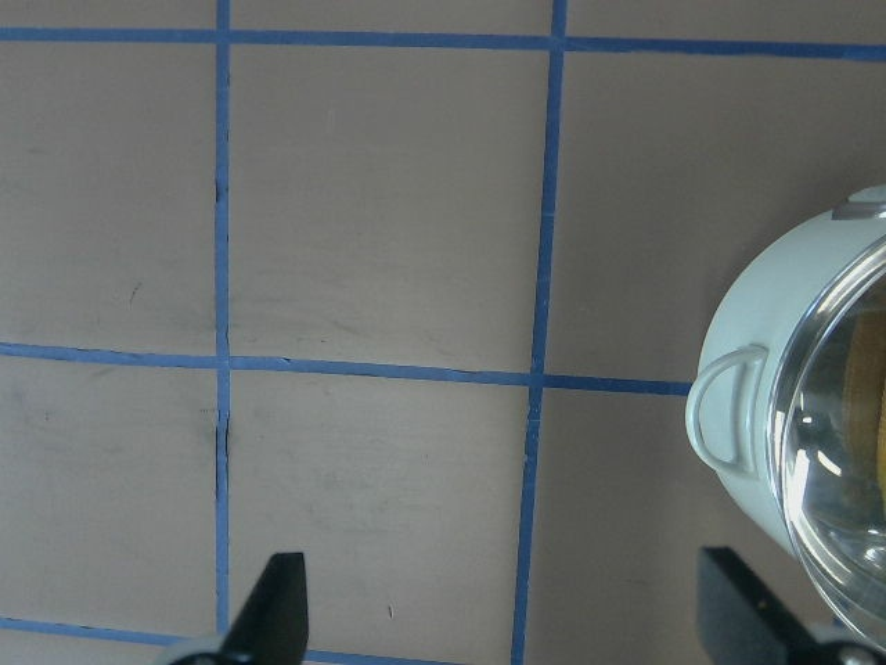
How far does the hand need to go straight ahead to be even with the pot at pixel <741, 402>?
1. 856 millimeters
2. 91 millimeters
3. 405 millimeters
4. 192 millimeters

4.

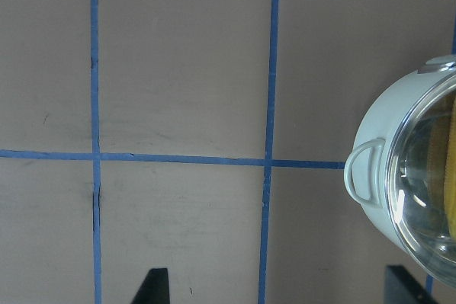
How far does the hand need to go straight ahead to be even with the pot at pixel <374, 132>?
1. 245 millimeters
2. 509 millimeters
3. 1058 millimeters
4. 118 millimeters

1.

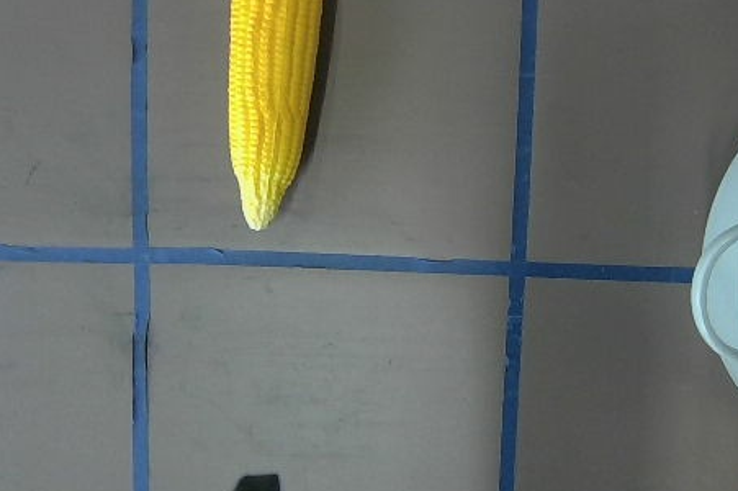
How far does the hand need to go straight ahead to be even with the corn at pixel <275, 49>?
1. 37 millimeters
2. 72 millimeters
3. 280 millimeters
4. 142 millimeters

3.

